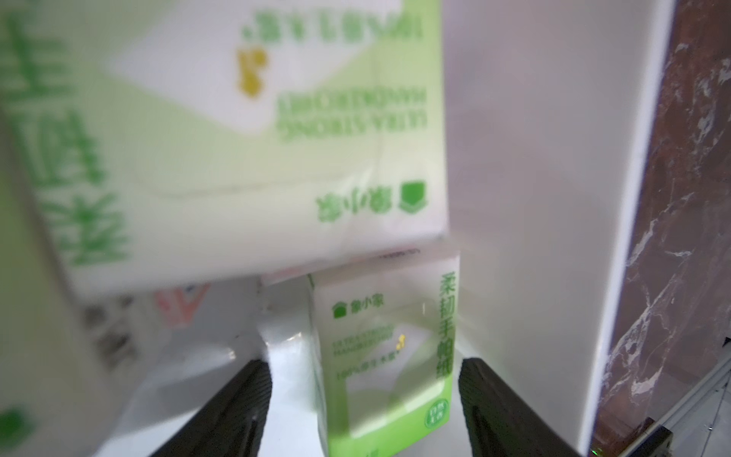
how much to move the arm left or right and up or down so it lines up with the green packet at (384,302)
0.006 metres to the right and 0.034 metres up
